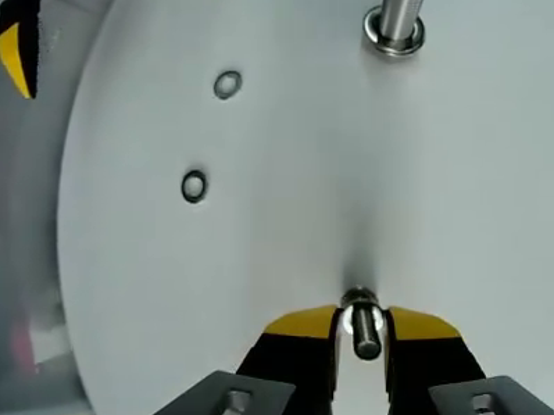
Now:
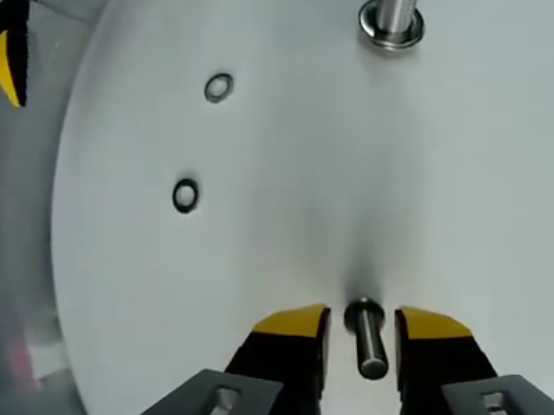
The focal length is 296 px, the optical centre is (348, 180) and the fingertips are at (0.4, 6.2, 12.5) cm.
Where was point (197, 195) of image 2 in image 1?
[205, 187]
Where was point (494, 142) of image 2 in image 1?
[487, 147]
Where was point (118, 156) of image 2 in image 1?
[128, 147]
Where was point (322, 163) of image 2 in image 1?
[324, 161]
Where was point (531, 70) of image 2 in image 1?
[526, 77]
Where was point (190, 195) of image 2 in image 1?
[199, 186]
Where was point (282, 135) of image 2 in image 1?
[287, 132]
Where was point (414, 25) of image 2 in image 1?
[415, 33]
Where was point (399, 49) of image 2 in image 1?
[400, 55]
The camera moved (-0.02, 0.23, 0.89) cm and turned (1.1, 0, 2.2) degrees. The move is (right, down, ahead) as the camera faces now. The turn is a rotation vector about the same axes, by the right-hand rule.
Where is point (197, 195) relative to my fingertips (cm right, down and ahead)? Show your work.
In image 1: (205, 187)
Lens distortion: too large to triangulate
Depth ≈ 14.3 cm
Right of the camera ≈ -8.0 cm
Down from the camera ≈ 0.8 cm
From the fingertips = (right, down, depth) - fingertips = (-8.0, 0.8, 14.3) - (0.4, 6.2, 12.5) = (-8.4, -5.4, 1.8) cm
Would closing now pinch that exact spot? no
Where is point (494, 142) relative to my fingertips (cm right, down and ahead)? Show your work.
In image 1: (487, 147)
Lens distortion: too large to triangulate
Depth ≈ 14.7 cm
Right of the camera ≈ 8.0 cm
Down from the camera ≈ -2.1 cm
From the fingertips = (right, down, depth) - fingertips = (8.0, -2.1, 14.7) - (0.4, 6.2, 12.5) = (7.6, -8.3, 2.2) cm
Would closing now pinch that exact spot? no
